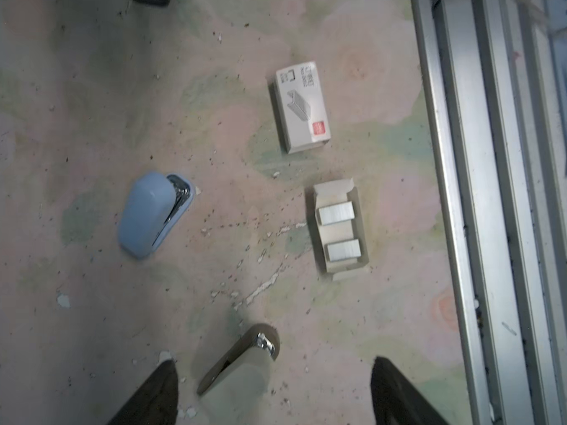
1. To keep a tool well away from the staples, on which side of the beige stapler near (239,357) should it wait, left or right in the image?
Left.
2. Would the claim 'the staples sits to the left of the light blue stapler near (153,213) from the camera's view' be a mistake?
Yes.
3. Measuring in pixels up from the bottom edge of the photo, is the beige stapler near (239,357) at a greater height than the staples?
No.
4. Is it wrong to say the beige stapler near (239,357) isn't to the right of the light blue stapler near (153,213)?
Yes.
